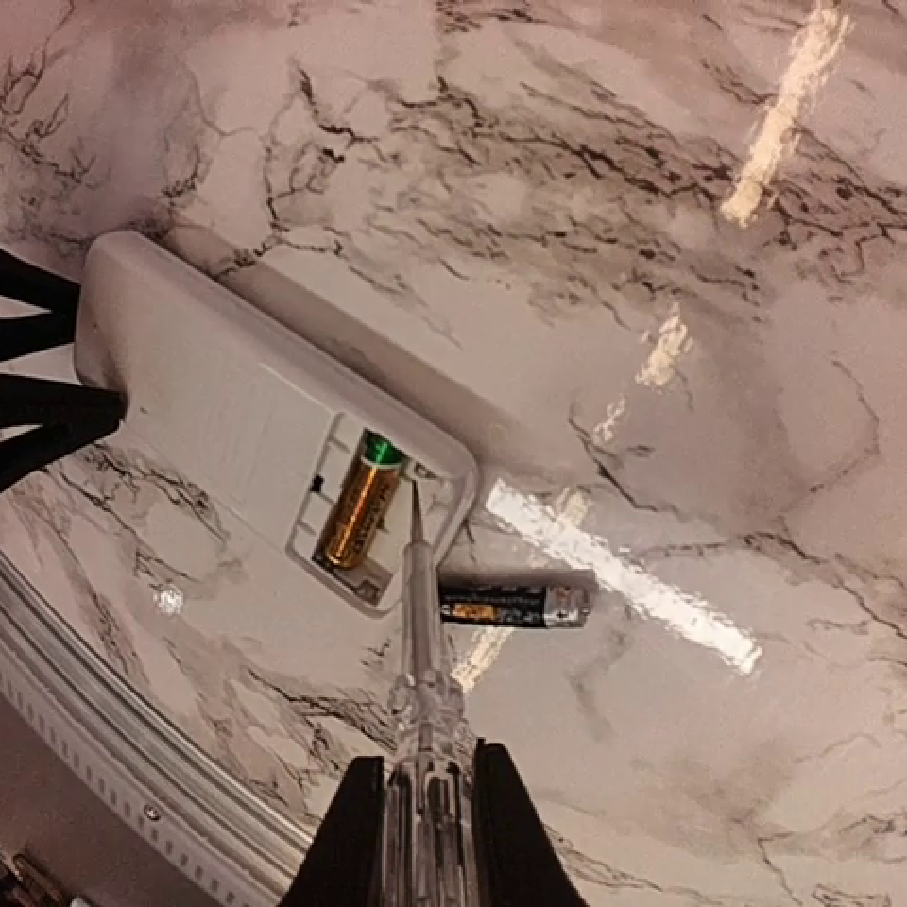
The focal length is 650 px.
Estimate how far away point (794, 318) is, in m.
0.116
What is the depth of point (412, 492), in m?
0.153
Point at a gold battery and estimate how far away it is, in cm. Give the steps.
Location: (373, 480)
Edges: (341, 495), (383, 514)
Size in pixels = √((383 - 341)² + (514 - 495)²) = 46 px
Physical size ≈ 1.1 cm
Depth = focal length × physical size / size in pixels = 650 × 1.1 / 46 = 15.5 cm
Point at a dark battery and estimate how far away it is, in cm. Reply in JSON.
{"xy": [490, 605], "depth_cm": 15.5}
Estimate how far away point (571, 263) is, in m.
0.134
